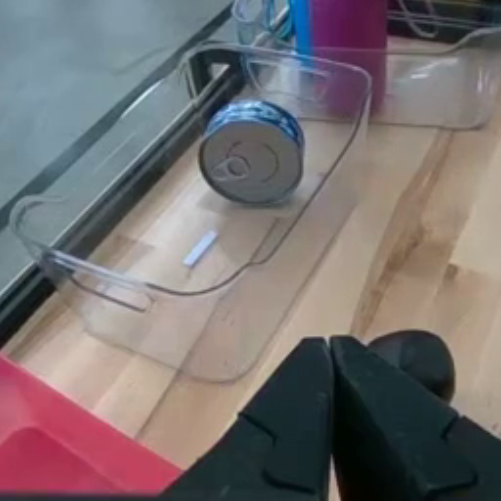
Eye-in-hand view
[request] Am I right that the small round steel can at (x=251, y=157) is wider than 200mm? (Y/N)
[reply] N
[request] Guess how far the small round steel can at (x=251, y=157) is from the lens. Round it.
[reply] 0.51m
